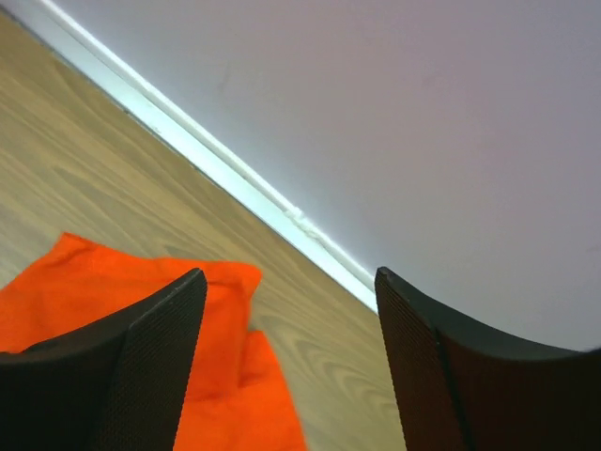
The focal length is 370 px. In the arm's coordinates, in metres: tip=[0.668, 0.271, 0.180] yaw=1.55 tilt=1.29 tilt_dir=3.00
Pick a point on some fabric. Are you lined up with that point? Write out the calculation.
Fabric: at (238, 408)
Where the gripper would land if it went straight down: (222, 324)
Offset right in the image ≈ 0.015 m
Offset up in the image ≈ -0.057 m
Image right, in the arm's axes = (cos(yaw), sin(yaw)) = (cos(1.55), sin(1.55)) = (0.021, 1.000)
Image up, in the arm's axes = (-sin(yaw), cos(yaw)) = (-1.000, 0.021)
Move = offset right · image right + offset up · image up = 0.015 · (0.021, 1.000) + (-0.057) · (-1.000, 0.021) = (0.057, 0.014) m
Goal = tip + move = (0.668, 0.271) + (0.057, 0.014) = (0.725, 0.285) m
Distance to move = √(0.057² + 0.014²) = 0.059 m
Lined up (within 0.02 m)? 0.059 ≥ 0.02, so no
